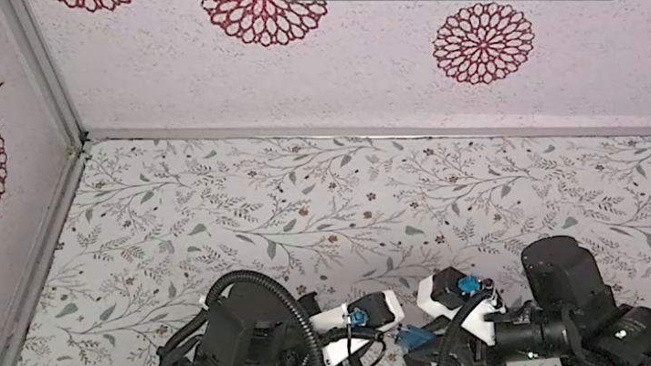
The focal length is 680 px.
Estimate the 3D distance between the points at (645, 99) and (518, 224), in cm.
36.4
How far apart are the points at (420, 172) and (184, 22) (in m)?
0.463
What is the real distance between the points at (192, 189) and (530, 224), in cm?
57.0
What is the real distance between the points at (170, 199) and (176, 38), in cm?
26.6
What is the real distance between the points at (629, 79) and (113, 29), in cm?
88.5
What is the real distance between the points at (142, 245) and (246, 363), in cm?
56.5
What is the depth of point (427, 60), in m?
1.172
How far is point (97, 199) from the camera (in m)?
1.144
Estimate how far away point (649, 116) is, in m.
1.272
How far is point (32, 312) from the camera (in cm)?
101.9
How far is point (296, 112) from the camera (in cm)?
125.1
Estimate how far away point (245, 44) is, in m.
1.130
